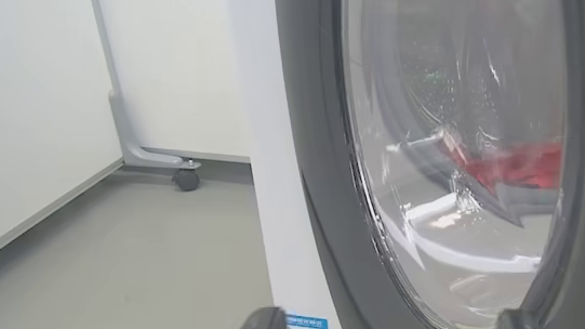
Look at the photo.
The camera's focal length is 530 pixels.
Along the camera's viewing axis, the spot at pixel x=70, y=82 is 1.25m out.
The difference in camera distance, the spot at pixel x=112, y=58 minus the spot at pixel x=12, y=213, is 0.27m.
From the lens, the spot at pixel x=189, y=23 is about 1.26m away.
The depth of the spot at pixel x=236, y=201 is 1.29m.
